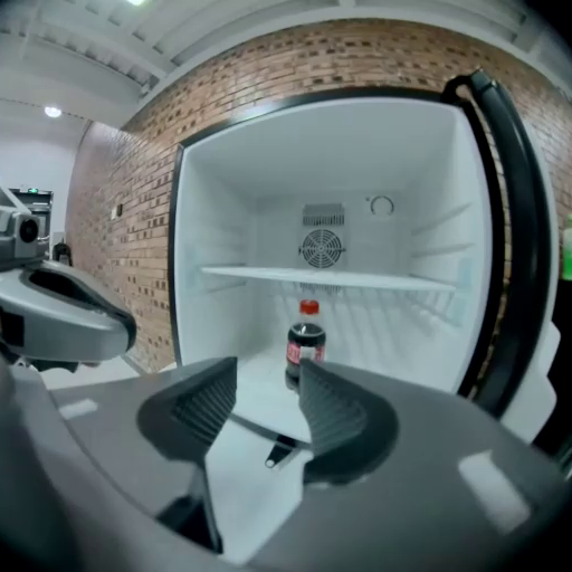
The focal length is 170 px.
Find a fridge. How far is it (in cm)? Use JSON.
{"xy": [361, 201], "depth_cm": 29.7}
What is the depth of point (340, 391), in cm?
7.5
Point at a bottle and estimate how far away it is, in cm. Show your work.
Position in the image: (306, 336)
Edges: (288, 343), (324, 345)
Size in the image = √((324 - 288)² + (345 - 343)²) = 36 px
True size ≈ 5.3 cm
Distance from the camera = focal length × true size / size in the image = 170 × 5.3 / 36 = 25.0 cm
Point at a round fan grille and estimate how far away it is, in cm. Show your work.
Position in the image: (322, 249)
Edges: (308, 234), (335, 262)
Size in the image = √((335 - 308)² + (262 - 234)²) = 39 px
True size ≈ 8.2 cm
Distance from the camera = focal length × true size / size in the image = 170 × 8.2 / 39 = 35.7 cm
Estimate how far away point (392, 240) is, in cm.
27.6
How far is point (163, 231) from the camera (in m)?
0.834
